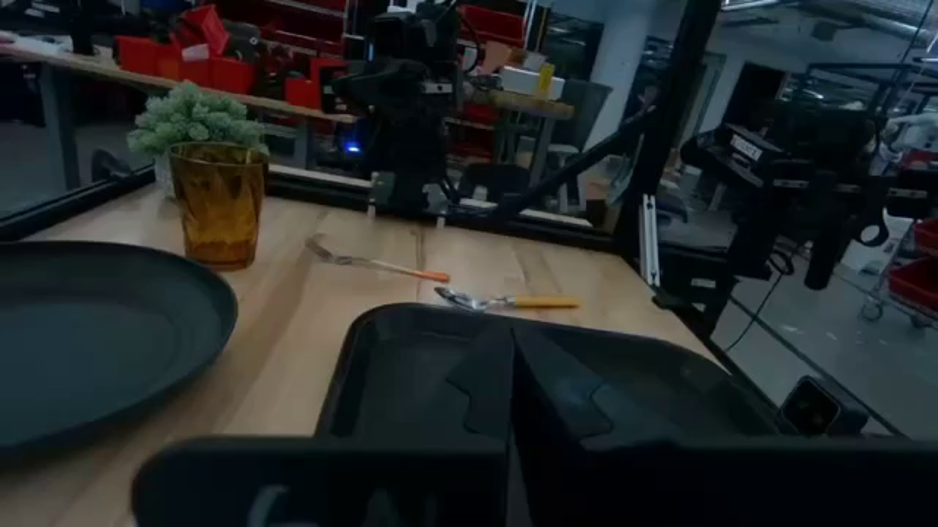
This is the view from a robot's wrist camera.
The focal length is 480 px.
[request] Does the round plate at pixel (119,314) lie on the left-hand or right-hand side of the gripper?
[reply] left
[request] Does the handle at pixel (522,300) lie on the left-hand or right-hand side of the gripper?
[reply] right
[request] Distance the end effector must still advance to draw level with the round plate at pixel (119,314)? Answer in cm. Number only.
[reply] 24.4
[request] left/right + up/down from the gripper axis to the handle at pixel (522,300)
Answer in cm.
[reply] 4.5 right, 16.4 down
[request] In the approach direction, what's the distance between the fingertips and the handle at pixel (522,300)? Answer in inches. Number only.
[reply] 15.8
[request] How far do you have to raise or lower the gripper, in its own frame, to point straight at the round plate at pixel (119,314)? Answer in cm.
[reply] 10.7 down
